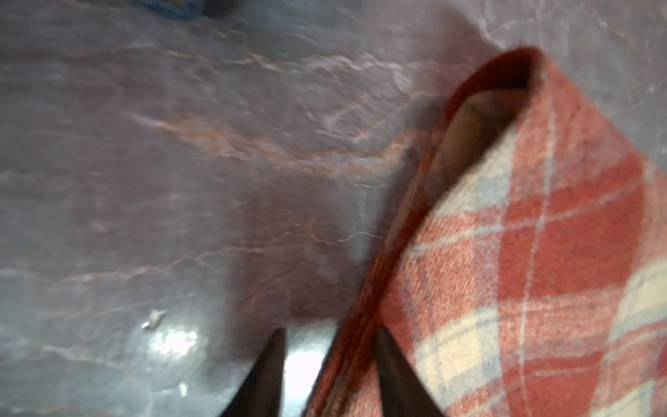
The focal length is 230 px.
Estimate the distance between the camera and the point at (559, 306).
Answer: 11 cm
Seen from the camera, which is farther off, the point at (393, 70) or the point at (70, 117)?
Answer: the point at (393, 70)
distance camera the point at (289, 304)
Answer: 10 cm
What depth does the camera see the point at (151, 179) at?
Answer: 8 cm
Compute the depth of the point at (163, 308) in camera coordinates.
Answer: 9 cm
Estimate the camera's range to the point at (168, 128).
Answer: 8 cm
